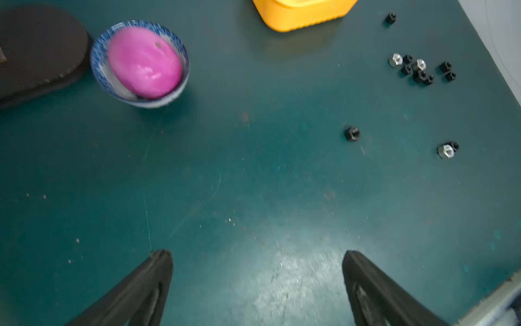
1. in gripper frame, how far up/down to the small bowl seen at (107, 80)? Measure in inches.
2.6 inches up.
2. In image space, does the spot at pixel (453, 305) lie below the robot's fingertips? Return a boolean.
True.
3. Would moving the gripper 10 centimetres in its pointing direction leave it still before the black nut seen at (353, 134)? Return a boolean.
True
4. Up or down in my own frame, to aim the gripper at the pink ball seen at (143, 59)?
Up.
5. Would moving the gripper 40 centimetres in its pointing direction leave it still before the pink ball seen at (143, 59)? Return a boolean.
False
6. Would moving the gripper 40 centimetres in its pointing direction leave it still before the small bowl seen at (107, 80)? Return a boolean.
False
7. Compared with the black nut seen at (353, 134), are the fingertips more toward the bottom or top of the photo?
Bottom.
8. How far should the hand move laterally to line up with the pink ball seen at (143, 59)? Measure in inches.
5.2 inches to the left.
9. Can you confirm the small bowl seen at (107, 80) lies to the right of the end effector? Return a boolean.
False
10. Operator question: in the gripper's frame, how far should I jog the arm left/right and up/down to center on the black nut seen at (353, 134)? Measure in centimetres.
17.5 centimetres to the right; 2.7 centimetres down.
